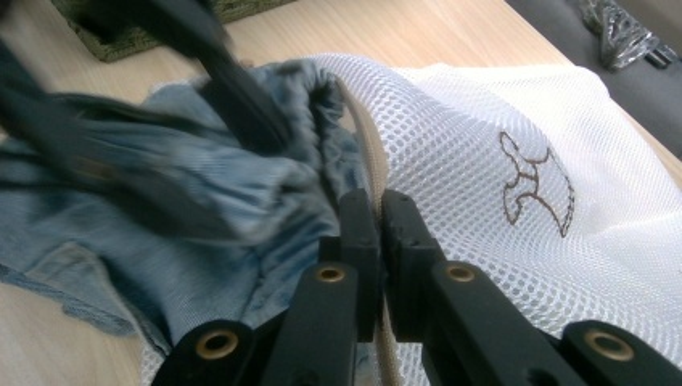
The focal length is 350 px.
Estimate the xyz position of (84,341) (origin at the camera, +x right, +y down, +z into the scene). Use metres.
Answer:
(-0.139, 0.081, 0.189)

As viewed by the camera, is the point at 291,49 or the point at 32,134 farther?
the point at 291,49

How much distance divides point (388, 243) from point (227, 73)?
0.09 meters

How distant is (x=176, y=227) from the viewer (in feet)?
0.34

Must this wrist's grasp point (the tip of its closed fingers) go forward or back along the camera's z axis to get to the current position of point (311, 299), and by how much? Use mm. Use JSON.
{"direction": "back", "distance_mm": 51}

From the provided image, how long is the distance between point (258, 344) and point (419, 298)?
0.04 meters

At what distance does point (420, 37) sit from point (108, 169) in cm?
33.3

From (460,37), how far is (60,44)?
1.181ft

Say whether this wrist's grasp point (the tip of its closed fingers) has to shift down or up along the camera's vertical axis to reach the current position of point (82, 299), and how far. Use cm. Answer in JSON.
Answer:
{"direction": "down", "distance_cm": 5.2}

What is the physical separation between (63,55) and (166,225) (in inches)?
9.82

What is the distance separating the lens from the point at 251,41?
30.5cm

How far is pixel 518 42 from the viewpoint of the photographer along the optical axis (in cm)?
38.7

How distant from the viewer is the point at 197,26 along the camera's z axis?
0.13 m

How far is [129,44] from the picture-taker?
10.49 inches

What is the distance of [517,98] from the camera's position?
0.33 metres

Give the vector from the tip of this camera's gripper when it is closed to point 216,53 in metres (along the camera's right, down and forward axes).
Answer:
(-0.053, -0.056, 0.013)

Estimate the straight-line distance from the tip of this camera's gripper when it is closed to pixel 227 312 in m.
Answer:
0.12

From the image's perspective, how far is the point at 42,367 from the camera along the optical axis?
0.18 metres

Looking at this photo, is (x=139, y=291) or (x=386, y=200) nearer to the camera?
(x=386, y=200)

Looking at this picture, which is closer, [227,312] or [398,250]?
[398,250]

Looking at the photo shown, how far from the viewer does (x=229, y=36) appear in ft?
0.99

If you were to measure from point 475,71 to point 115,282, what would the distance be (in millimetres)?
342

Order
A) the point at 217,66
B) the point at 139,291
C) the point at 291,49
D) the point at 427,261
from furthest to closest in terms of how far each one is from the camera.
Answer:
1. the point at 291,49
2. the point at 139,291
3. the point at 217,66
4. the point at 427,261

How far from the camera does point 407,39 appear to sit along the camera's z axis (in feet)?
1.15

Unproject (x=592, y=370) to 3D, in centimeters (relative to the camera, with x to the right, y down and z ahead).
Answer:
(3.6, 2.6, 5.0)

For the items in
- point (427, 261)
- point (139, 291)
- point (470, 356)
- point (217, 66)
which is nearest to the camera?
point (470, 356)

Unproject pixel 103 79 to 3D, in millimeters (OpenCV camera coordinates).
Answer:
(-177, -85, 259)
